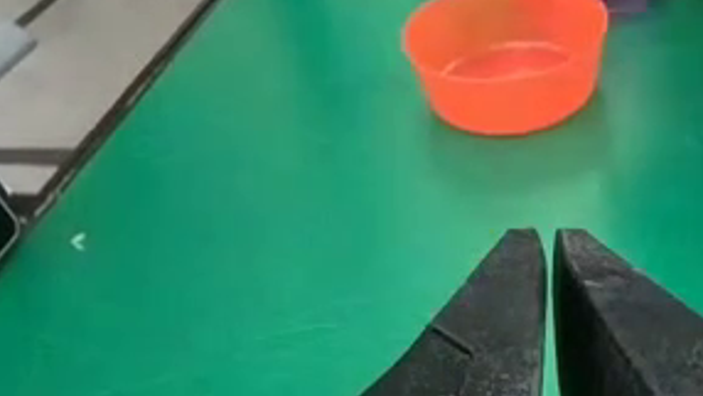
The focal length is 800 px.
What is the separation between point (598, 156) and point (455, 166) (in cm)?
8.0

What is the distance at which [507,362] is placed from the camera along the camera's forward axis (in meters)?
0.069

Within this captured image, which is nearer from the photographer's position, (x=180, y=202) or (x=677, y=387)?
(x=677, y=387)

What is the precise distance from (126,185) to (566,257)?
0.457m

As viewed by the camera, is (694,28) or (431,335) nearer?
(431,335)

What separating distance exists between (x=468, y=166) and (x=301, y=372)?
0.515 ft

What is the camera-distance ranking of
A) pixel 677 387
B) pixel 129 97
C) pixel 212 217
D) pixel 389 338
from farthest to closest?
pixel 129 97 → pixel 212 217 → pixel 389 338 → pixel 677 387

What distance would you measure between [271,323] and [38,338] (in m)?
0.122

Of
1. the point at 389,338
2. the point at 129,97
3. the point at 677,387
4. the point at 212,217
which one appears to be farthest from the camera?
the point at 129,97

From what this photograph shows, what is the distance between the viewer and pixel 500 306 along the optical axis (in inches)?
3.18

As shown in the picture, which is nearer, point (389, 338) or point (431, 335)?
point (431, 335)

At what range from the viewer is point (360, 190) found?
1.500 feet

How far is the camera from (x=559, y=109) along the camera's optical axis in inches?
17.84

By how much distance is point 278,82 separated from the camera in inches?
22.78

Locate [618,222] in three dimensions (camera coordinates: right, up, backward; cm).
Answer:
(13.1, -1.2, -38.3)

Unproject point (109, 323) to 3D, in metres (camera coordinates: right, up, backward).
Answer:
(-0.116, -0.061, -0.424)

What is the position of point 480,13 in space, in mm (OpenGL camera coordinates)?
(86, 123, -526)

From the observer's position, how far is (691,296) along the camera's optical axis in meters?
0.333

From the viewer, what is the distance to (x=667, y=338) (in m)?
0.071

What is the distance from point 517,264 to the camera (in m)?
0.092

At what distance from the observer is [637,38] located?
510 mm

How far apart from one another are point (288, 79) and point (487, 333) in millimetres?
516

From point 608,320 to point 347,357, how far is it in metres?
0.288
